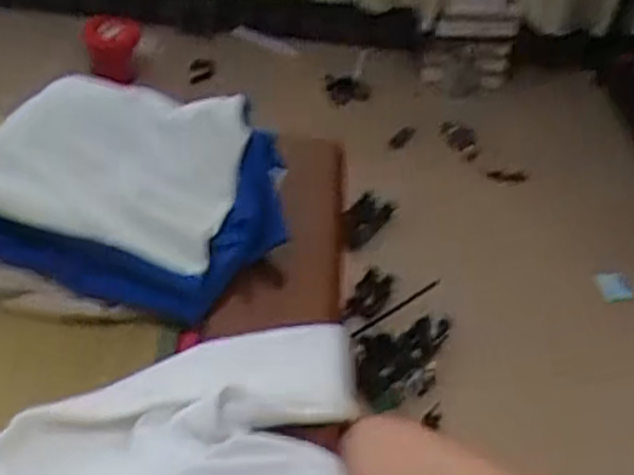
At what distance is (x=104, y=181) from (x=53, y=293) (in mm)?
106

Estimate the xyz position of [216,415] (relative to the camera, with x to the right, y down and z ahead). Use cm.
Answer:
(-7.2, 12.7, 55.1)

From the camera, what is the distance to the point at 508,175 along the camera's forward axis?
1.691 m

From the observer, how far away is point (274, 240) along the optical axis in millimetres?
711

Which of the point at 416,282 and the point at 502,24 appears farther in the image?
the point at 502,24

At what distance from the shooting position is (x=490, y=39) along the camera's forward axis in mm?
1856

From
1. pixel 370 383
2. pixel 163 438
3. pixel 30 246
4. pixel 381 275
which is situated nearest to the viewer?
pixel 163 438

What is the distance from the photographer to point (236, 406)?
0.555m

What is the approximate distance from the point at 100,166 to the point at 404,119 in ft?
4.491

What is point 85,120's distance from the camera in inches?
26.30

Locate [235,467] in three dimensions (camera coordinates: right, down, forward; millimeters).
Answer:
(-55, 156, 522)

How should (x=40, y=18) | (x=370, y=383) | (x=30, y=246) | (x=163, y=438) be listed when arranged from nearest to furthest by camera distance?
(x=163, y=438) → (x=30, y=246) → (x=370, y=383) → (x=40, y=18)

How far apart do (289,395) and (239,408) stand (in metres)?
0.041

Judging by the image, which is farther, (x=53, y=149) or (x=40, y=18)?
(x=40, y=18)

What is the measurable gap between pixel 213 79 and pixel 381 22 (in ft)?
1.414

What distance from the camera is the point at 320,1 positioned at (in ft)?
6.674

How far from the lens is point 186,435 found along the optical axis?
54.2 cm

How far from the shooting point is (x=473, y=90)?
76.55 inches

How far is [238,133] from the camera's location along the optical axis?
0.688 meters

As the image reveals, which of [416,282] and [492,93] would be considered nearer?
[416,282]

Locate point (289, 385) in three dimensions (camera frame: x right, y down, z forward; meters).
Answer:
(-0.021, 0.112, 0.581)

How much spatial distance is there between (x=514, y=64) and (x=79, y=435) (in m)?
1.643

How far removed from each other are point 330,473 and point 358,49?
1314 mm
